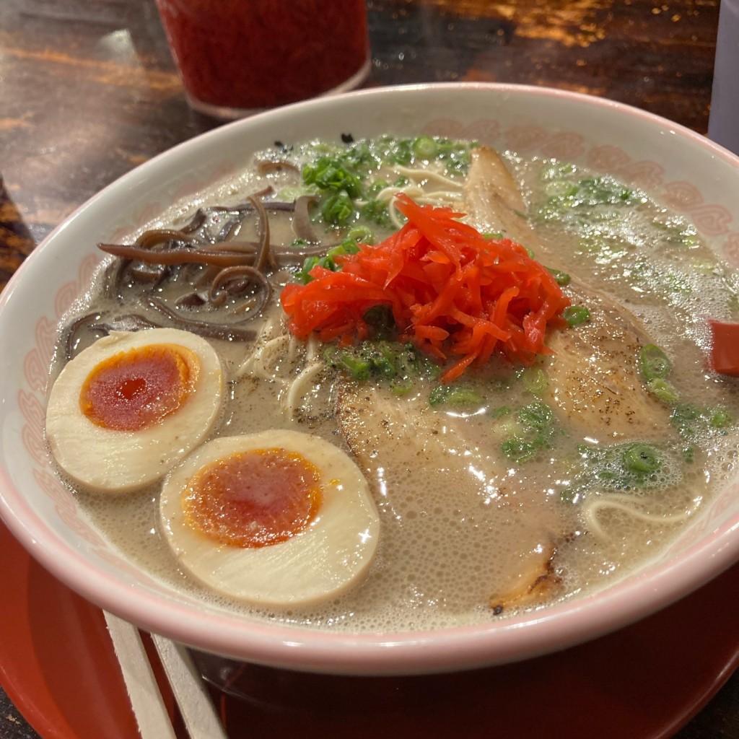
How far off is the chopped green onion at (x=454, y=395) from the chashu pork slice at (x=584, y=346) in inches? Best guess: 1.3 inches.
What is the true 3D distance from the soft boiled egg half at (x=270, y=518) to the shredded beni shoga at (x=436, y=291) in inches? Around 2.6 inches, point to point.
how far away is the chopped green onion at (x=454, y=395) from the camera in this shot
Answer in inches. 9.3 inches or so.
Straight-line distance, point (x=125, y=595) to the egg yolk at (x=252, y=498) in inches? About 1.5 inches, straight-line.
Is point (x=125, y=595) further away from the camera than the chashu pork slice at (x=584, y=346)? Reply YES or NO. NO
Range to the shredded beni shoga in inches? Roughly 9.3 inches from the viewpoint.
How far back from the lens is the soft boiled egg half at (x=270, y=518) in inches? That's 8.4 inches.
